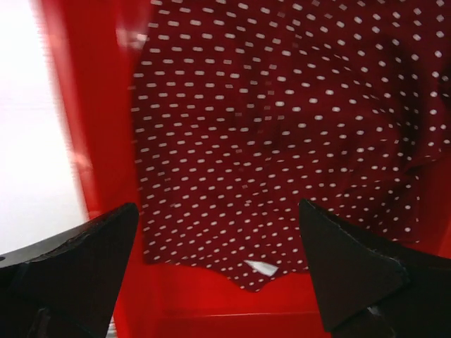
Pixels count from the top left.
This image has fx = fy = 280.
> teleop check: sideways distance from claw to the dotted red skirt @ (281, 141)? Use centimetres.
Right by 4.6cm
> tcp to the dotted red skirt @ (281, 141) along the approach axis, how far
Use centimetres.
Approximately 6.8cm
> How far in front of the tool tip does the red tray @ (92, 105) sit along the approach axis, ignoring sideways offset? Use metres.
Approximately 0.072m
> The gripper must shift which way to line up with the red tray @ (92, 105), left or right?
Left
